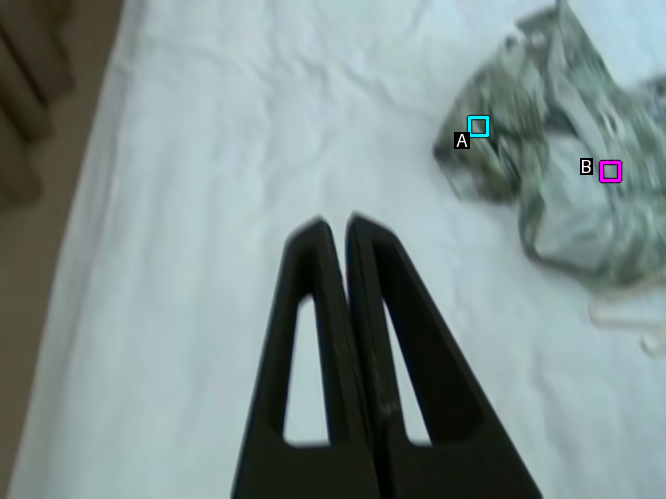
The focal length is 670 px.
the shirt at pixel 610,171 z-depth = 66.3 cm
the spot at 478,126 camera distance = 69.0 cm
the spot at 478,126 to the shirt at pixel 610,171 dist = 13.2 cm
